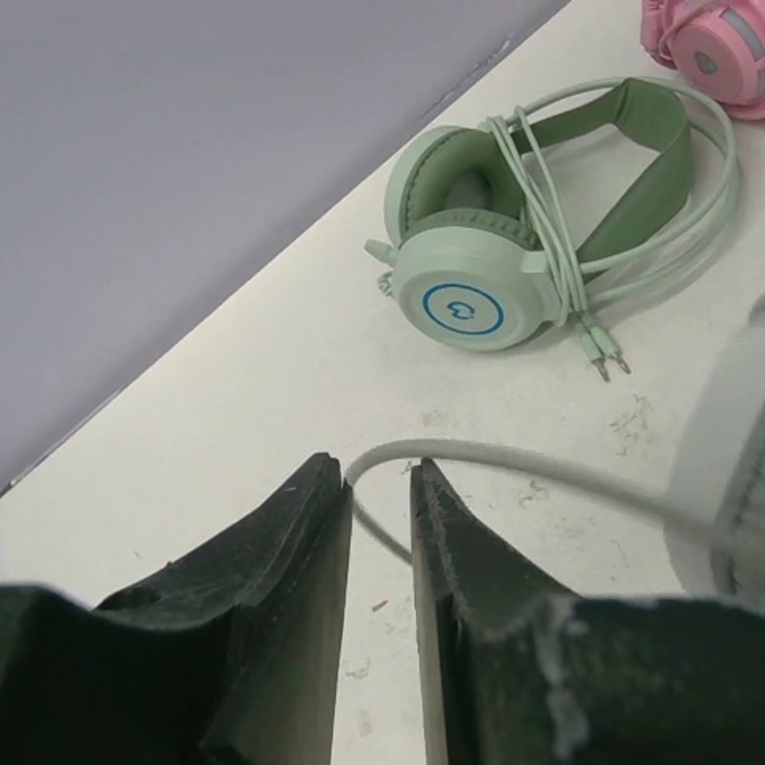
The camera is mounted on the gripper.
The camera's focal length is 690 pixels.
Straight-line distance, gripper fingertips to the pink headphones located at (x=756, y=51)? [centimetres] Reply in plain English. About 36.3 cm.
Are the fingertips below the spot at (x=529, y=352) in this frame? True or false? True.
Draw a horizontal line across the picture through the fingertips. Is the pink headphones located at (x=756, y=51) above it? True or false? True.
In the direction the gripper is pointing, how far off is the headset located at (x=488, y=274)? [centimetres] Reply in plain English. Around 22.2 cm to go.
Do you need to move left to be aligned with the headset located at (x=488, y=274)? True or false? false
